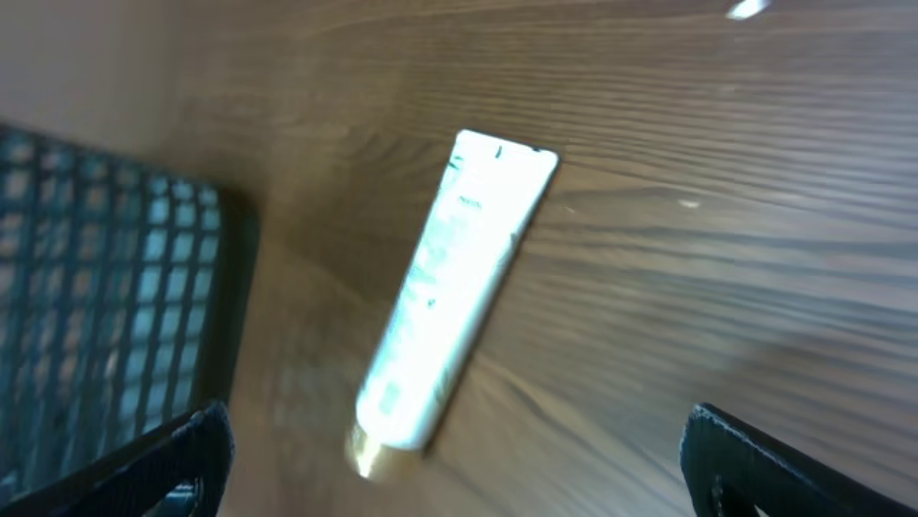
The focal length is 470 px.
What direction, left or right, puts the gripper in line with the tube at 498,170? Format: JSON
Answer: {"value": "right"}
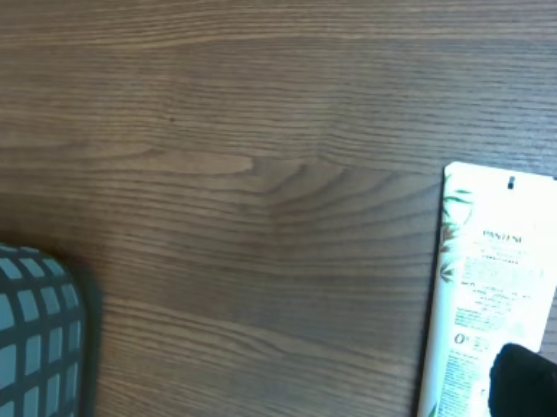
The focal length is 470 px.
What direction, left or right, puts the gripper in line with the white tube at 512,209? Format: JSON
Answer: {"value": "right"}
